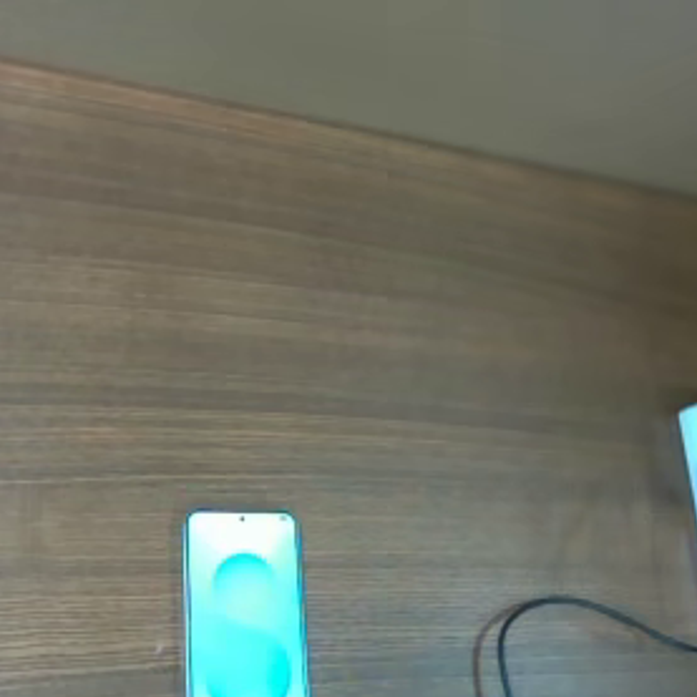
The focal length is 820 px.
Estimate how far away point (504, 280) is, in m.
0.636
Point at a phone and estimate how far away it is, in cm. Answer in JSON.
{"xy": [247, 695], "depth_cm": 46.2}
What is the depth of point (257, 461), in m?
0.514
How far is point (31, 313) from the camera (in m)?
0.486
